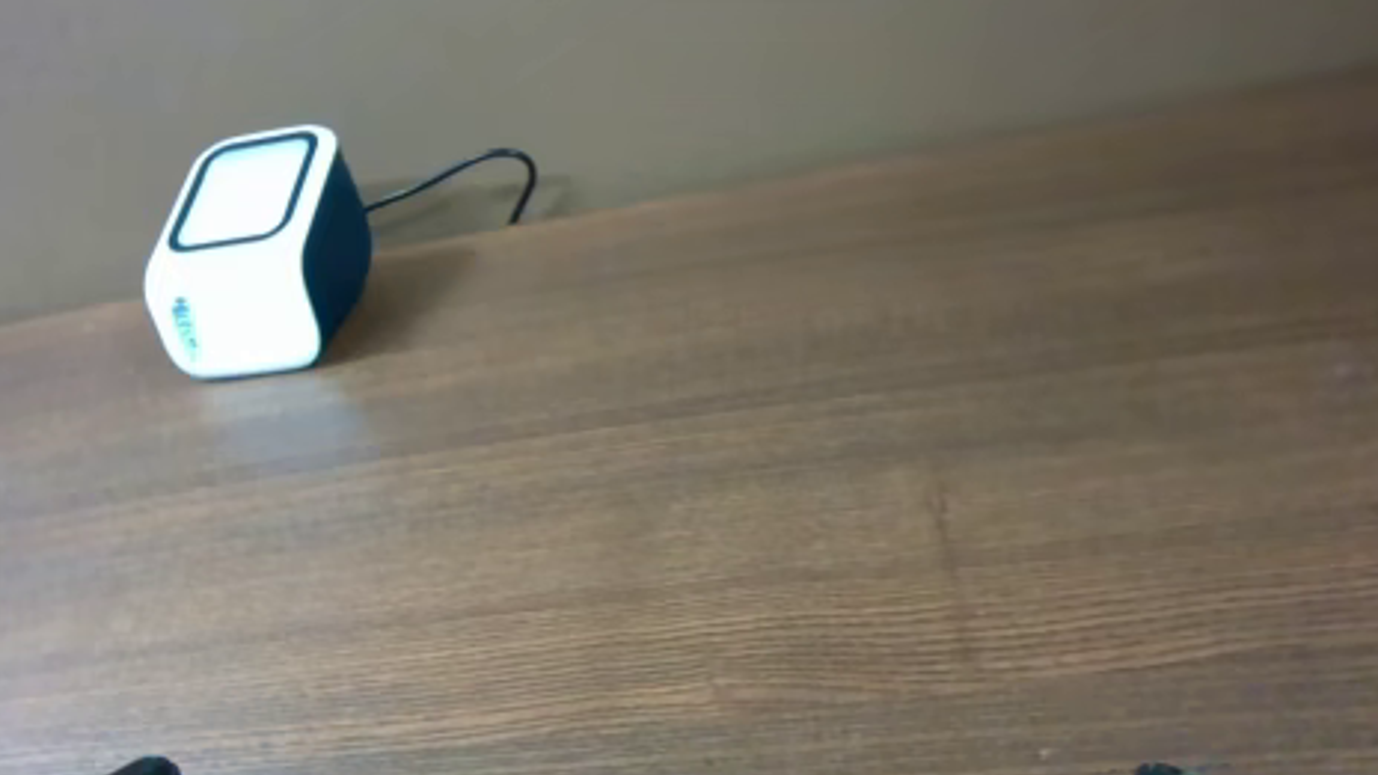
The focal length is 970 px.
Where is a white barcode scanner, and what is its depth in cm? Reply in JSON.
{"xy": [259, 259], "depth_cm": 46.8}
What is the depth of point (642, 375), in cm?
42.4
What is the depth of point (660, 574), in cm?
32.4
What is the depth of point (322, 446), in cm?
43.2
